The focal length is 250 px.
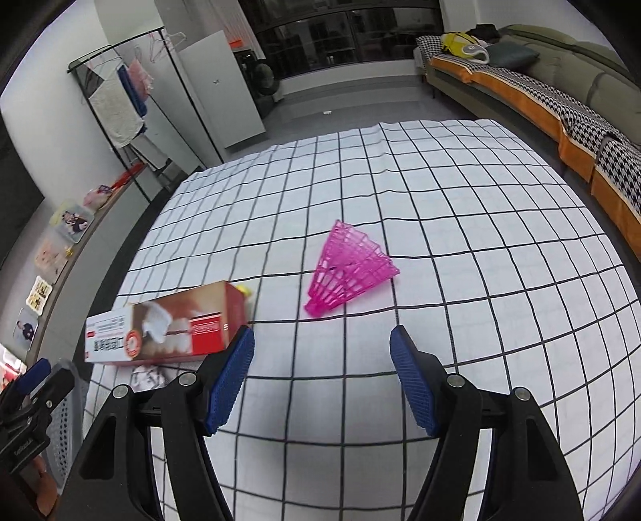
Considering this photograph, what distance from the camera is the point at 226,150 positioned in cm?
163.8

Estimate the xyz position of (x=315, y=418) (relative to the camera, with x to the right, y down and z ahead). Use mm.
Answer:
(-5, 95, 142)

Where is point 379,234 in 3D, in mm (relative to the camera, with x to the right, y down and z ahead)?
(53, -36, 221)

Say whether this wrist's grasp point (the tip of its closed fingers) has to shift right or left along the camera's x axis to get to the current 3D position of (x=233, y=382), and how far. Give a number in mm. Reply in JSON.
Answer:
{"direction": "left", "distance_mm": 35}

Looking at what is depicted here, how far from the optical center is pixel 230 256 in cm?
26.1

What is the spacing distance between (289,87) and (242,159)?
2.785 metres

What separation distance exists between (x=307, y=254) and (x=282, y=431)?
15.5 cm

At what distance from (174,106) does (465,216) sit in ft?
6.122

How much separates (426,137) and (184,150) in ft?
5.754

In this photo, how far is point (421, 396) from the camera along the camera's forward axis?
74 mm

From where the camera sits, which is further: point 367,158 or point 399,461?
point 367,158

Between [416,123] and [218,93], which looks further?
[218,93]

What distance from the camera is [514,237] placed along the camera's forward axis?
182 mm

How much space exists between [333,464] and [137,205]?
1488mm

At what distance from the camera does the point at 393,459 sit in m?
0.114

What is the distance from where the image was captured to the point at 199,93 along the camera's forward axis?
3.951 feet

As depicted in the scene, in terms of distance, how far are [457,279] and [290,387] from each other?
151 mm

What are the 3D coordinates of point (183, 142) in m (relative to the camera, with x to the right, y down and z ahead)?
(-1.019, -0.960, 1.410)

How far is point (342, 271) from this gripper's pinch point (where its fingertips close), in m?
0.066

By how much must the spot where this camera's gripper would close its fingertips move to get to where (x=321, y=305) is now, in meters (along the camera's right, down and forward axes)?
(-0.001, -0.013, 0.056)

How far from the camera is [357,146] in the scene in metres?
0.345

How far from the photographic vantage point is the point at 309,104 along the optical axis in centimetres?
214.5

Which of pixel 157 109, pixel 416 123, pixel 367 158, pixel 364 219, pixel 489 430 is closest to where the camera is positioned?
pixel 489 430

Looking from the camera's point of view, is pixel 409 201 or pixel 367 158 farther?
pixel 367 158

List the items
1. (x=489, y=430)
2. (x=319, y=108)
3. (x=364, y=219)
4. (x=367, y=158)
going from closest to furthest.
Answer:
(x=489, y=430)
(x=364, y=219)
(x=367, y=158)
(x=319, y=108)

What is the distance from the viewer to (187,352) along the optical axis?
150mm

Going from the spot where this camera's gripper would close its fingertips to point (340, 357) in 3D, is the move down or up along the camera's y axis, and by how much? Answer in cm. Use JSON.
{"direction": "down", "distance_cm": 2.2}
